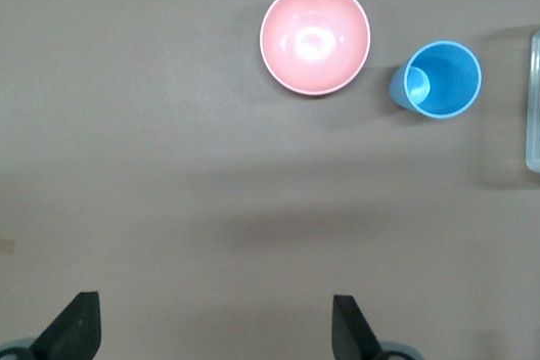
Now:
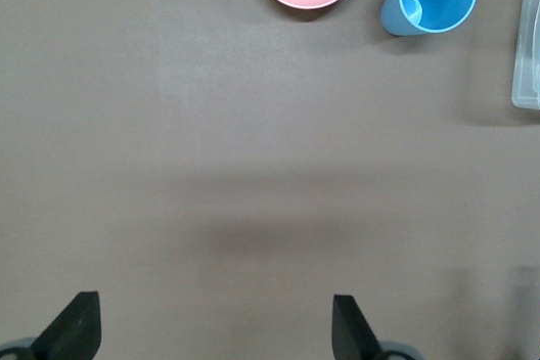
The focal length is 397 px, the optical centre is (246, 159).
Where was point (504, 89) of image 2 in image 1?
[518, 153]
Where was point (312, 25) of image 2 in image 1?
[322, 103]
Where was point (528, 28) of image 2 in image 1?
[537, 94]
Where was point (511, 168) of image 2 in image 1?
[531, 230]
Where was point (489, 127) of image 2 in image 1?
[505, 191]
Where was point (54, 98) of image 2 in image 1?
[82, 182]
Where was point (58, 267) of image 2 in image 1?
hidden
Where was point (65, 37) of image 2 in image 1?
[90, 126]
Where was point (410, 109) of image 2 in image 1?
[424, 178]
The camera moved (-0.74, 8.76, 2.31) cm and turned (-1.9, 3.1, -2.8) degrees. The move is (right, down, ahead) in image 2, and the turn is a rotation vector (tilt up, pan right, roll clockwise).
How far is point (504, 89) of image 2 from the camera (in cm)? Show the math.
In image 1: (518, 153)
Lens distortion: small
Corrected for the turn = (518, 153) rotated by (1.9, -3.1, 2.8) degrees = (488, 153)
Parallax in y = 153 - 89 = 64 px
Pixels from centre = 153 - 159 = -6 px
Depth = (focal length * move down - pixels from centre * move ahead) / parallax = (397 * 8.76 - (-6) * 2.31) / 64 = (3477.72 - (-13.86)) / 64 = 3491.58 / 64 = 54.6 cm
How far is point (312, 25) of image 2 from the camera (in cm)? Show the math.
In image 1: (322, 103)
Lens distortion: small
Corrected for the turn = (322, 103) rotated by (1.9, -3.1, 2.8) degrees = (303, 93)
Parallax in y = 93 - 25 = 68 px
Pixels from centre = 93 - 159 = -66 px
Depth = (focal length * move down - pixels from centre * move ahead) / parallax = (397 * 8.76 - (-66) * 2.31) / 68 = (3477.72 - (-152.46)) / 68 = 3630.18 / 68 = 53.4 cm
